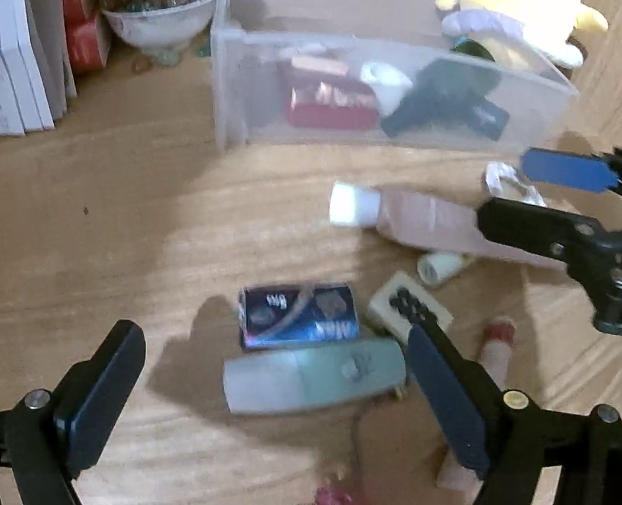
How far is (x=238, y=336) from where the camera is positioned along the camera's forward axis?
0.150 meters

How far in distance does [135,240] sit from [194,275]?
0.124ft

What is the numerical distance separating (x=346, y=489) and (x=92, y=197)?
0.631 feet

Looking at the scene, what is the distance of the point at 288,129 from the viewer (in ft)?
0.684

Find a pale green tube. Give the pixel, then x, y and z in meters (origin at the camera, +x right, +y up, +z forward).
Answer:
(314, 376), at (0.002, -0.047, 0.131)

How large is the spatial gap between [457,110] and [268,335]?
0.591 feet

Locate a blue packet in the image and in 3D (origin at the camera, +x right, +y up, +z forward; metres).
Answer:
(299, 316), at (-0.004, -0.027, 0.151)

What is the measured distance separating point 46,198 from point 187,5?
0.579ft

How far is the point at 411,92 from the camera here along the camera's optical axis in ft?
0.636

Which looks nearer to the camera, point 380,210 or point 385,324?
point 385,324

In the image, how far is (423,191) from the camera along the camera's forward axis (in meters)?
0.214

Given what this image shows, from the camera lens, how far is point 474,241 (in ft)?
0.558

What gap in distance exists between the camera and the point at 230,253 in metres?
0.171

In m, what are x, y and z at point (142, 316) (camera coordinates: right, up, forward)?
(-0.073, -0.029, 0.146)

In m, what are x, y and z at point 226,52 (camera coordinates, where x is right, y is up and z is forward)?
(-0.039, 0.095, 0.151)

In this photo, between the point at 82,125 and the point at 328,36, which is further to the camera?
the point at 82,125

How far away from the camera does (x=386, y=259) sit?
18.3cm

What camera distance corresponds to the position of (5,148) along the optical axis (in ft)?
0.604

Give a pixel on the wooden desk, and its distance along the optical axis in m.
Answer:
(52,258), 0.151 m

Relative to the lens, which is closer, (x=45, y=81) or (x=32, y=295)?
(x=32, y=295)
